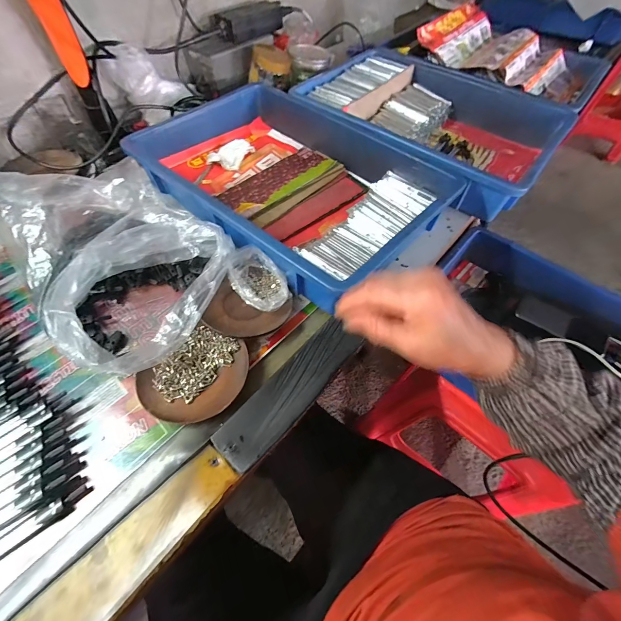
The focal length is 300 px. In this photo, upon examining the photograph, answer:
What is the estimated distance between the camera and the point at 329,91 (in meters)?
0.576

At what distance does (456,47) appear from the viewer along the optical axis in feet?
2.186

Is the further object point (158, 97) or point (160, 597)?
point (158, 97)

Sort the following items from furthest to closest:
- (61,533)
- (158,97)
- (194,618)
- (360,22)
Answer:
(360,22) → (158,97) → (194,618) → (61,533)

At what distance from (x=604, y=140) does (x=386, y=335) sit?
249.8cm

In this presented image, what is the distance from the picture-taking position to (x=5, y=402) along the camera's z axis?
0.998 ft

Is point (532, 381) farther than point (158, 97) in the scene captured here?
No

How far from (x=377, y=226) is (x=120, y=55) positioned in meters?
0.506

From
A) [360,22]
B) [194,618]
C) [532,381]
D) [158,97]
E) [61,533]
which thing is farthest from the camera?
[360,22]

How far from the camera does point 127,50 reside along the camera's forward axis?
1.638 ft

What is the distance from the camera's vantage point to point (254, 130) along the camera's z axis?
0.598 meters

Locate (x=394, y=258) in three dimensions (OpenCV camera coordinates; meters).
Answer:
(0.124, -0.077, 0.447)

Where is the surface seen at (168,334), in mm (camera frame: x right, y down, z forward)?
(-156, 26, 335)

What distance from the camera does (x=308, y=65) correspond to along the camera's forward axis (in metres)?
0.602

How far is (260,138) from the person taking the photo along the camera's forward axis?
591mm

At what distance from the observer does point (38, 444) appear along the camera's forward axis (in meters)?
0.282

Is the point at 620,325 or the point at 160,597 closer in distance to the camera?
the point at 160,597

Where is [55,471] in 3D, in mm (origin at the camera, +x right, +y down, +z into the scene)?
(-230, 145, 274)

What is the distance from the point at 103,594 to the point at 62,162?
58.7 cm

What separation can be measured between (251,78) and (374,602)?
2.690 ft

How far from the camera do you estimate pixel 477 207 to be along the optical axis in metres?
0.480

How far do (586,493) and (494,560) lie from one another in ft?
0.370

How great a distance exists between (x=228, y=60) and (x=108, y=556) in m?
0.756
